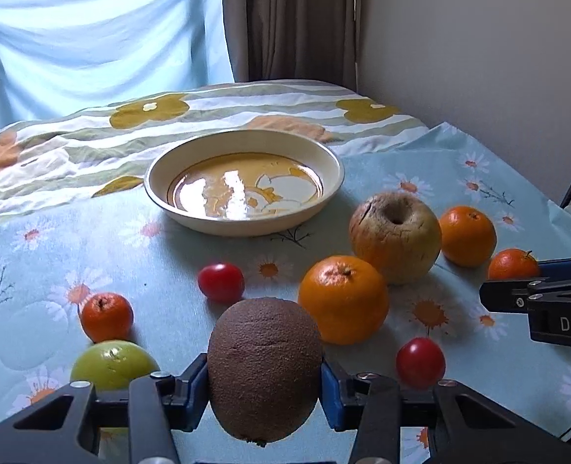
depth at pixel (331, 184):
35.9 centimeters
measured depth of the cream bowl at (192, 165):
41.5 centimeters
pixel (497, 222) depth from viewpoint:
36.7 centimeters
point-to-point distance the green apple at (113, 364)–pixel (462, 451):
16.9 centimeters
depth difference (the small mandarin at (107, 317) farther than the green apple at (113, 364)):
5.2 centimeters
Distance (the cream bowl at (192, 165), the brown kiwi at (264, 370)):
34.0 centimeters
